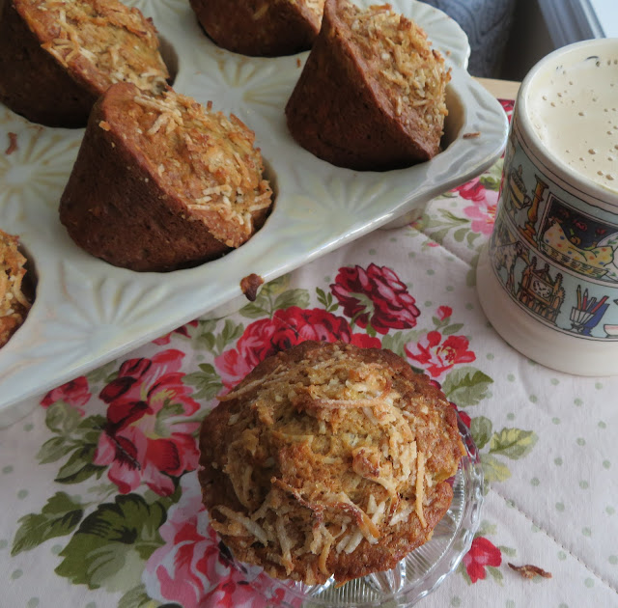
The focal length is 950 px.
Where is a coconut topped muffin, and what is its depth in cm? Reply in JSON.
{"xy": [328, 461], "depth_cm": 26.9}
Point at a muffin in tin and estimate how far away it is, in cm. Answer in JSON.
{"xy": [164, 181], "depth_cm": 30.3}
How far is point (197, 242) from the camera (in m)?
0.31
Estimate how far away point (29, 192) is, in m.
0.33
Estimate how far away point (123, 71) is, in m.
0.34
